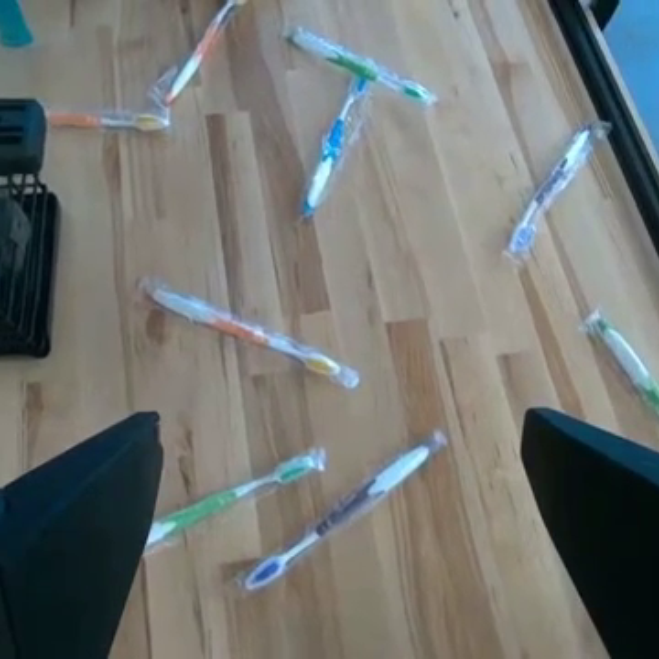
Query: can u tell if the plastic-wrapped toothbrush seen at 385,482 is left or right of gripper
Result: Right
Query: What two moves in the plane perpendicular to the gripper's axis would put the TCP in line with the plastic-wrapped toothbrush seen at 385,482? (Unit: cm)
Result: Right by 5.8 centimeters / down by 22.2 centimeters
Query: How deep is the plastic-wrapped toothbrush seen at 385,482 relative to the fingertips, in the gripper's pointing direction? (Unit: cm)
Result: 29.9 centimeters
